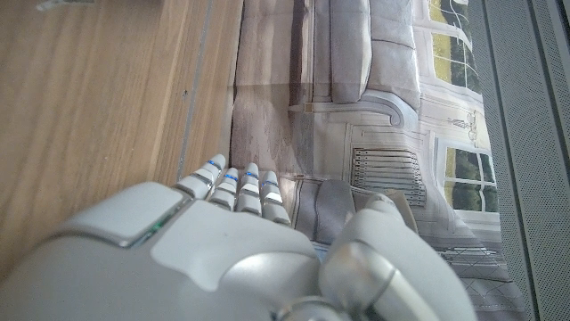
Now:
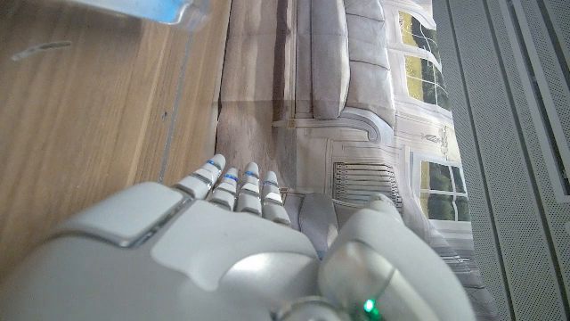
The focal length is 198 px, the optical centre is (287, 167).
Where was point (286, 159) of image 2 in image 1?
[302, 144]
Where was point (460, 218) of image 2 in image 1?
[487, 209]
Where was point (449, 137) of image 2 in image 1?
[478, 123]
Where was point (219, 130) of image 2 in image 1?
[235, 115]
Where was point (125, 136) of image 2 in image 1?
[148, 111]
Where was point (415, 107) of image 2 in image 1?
[442, 90]
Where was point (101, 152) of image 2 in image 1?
[126, 125]
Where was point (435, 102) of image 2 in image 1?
[465, 84]
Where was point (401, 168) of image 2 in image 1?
[425, 155]
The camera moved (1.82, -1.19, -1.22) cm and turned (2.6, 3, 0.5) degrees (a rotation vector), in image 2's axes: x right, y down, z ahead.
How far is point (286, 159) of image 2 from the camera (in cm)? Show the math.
Match in image 1: (302, 144)
Lens distortion: small
With the camera's turn undone = (302, 144) rotated by (-2.6, -3, -0.5) degrees = (291, 153)
Parallax in y = 153 - 159 = -6 px, too small to triangulate
Depth ≈ 58.8 cm
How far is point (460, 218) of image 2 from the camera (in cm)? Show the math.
Match in image 1: (487, 209)
Lens distortion: small
With the camera's turn undone = (487, 209) rotated by (-2.6, -3, -0.5) degrees = (469, 215)
Parallax in x = 469 - 460 = 9 px, too small to triangulate
Depth ≈ 62.2 cm
